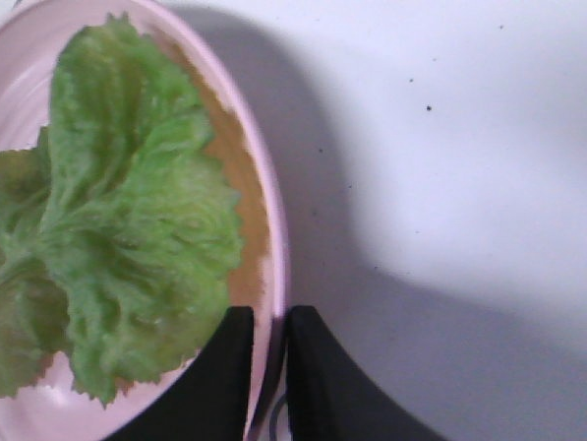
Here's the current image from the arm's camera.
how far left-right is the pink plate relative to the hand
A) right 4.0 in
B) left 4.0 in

B

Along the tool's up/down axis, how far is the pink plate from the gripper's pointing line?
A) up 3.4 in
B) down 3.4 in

B

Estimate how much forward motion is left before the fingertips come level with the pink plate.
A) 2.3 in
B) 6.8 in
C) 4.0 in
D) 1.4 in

A

